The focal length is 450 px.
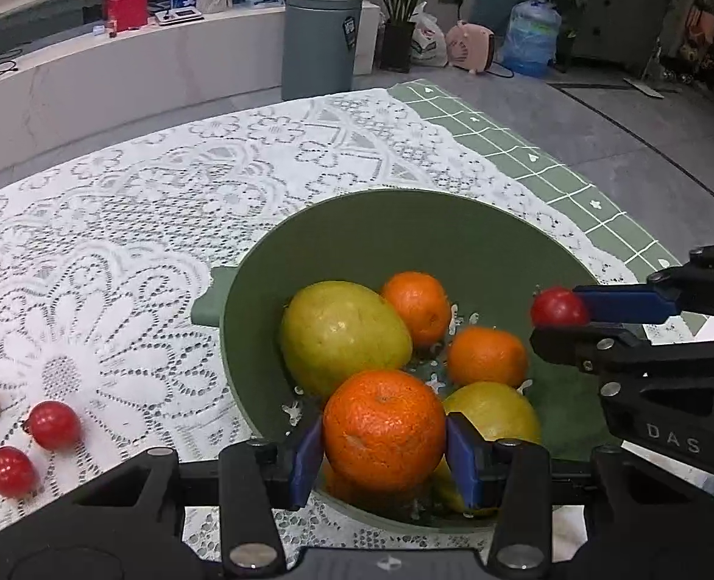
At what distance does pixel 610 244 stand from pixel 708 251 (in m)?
0.26

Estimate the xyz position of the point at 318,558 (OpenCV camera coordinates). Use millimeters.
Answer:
(-6, 39, 59)

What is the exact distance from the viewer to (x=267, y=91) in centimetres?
153.7

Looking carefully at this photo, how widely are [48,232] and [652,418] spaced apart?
44.0cm

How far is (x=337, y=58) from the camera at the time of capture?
135.8 centimetres

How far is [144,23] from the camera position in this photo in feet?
3.99

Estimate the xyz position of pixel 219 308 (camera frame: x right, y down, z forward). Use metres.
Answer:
(-0.060, 0.008, 0.191)

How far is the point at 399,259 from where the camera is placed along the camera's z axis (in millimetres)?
282

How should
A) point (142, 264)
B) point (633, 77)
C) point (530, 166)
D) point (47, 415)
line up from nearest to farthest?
point (47, 415)
point (142, 264)
point (530, 166)
point (633, 77)

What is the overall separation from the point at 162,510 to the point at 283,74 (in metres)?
1.62

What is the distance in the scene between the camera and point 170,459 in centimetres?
9.3

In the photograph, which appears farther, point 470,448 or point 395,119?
point 395,119

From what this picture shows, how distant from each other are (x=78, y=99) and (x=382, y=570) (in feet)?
5.14

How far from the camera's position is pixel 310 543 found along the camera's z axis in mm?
199

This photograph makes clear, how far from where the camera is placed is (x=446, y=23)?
202.8cm

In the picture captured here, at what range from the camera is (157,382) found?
0.830ft

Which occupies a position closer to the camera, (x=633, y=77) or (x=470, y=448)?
(x=470, y=448)

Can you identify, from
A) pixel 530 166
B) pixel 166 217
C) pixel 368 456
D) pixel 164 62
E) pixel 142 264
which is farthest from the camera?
pixel 164 62

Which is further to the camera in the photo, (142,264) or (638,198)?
(638,198)

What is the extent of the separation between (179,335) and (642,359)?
0.26 m

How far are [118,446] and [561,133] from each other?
5.914ft

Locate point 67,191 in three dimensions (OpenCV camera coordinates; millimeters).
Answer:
(-291, -102, 382)

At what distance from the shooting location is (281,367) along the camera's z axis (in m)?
0.24
